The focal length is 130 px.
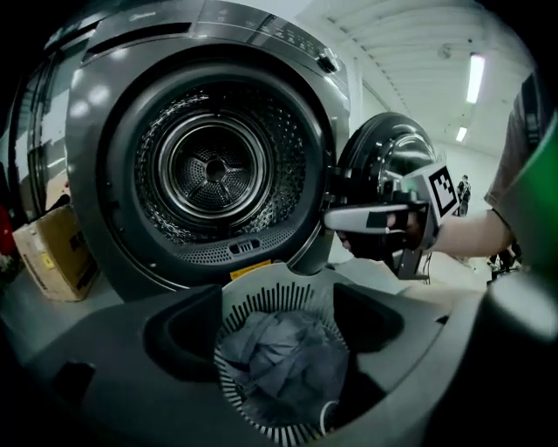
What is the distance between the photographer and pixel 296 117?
22.5 cm

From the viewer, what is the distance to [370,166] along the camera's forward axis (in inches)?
10.19

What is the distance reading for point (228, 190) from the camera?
0.644 m

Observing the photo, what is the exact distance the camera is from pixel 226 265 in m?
0.260

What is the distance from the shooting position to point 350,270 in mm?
702

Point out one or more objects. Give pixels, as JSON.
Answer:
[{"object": "clothes", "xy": [283, 362]}]

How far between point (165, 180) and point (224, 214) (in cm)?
32.6

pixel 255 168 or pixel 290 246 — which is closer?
pixel 290 246

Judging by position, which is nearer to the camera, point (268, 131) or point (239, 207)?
point (268, 131)

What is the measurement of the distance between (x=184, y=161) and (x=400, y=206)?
0.728 meters

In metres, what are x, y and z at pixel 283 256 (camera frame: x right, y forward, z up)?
(0.009, 0.342, -0.089)

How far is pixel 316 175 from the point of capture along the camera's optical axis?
12.13 inches

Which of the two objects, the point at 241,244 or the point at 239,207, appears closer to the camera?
the point at 241,244

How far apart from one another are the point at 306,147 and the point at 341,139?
0.096 metres

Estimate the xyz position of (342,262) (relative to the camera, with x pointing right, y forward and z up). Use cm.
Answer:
(36.7, 72.5, -23.7)

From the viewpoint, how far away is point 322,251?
431mm

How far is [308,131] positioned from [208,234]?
0.593 m

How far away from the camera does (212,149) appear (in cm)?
53.0
